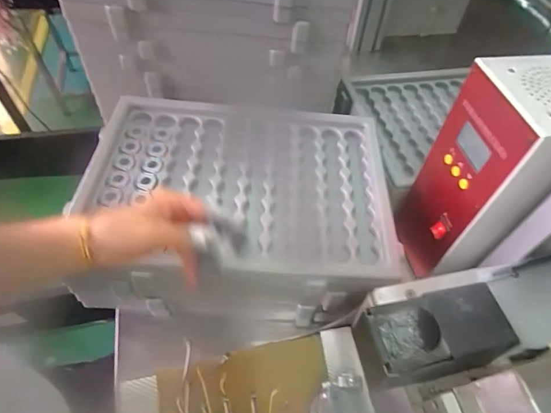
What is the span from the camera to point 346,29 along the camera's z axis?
22.37 inches

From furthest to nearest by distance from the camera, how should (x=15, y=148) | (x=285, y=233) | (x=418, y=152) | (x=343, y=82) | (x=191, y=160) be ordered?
(x=15, y=148) → (x=343, y=82) → (x=418, y=152) → (x=191, y=160) → (x=285, y=233)

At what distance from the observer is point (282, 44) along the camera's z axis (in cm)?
56.4

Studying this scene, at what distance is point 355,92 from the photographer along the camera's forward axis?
0.742 meters

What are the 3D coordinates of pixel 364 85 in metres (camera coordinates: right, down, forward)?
(0.182, -0.246, 0.735)

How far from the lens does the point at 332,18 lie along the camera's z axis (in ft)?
1.796

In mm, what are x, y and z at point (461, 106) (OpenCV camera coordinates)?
(209, -112, 398)

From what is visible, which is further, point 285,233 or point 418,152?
point 418,152

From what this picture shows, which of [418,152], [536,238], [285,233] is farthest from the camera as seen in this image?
[418,152]

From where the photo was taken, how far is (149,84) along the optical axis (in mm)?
607

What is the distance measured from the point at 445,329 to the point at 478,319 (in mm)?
29

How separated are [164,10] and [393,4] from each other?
69.9cm

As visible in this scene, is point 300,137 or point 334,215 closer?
point 334,215

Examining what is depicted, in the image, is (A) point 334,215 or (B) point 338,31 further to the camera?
(B) point 338,31

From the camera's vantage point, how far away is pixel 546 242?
38.7 centimetres

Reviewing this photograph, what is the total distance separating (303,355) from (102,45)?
51.2 cm

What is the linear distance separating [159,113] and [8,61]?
155.2cm

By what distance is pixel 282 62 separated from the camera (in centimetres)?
59.3

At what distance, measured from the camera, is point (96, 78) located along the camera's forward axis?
60.1 cm

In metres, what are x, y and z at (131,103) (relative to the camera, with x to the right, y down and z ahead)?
(-0.215, -0.155, 0.570)

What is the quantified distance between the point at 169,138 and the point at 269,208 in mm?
191

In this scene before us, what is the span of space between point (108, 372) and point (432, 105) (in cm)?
74.4

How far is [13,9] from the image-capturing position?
5.435ft
